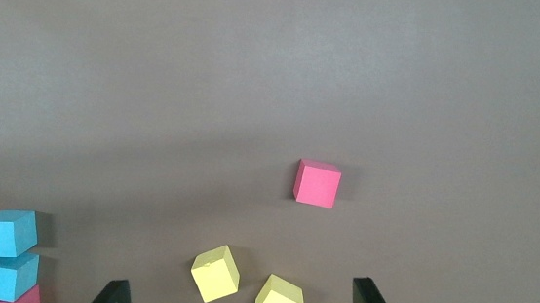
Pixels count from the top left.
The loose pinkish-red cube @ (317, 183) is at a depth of 59.0 cm.
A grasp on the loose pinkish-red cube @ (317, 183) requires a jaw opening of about 6.8 cm.
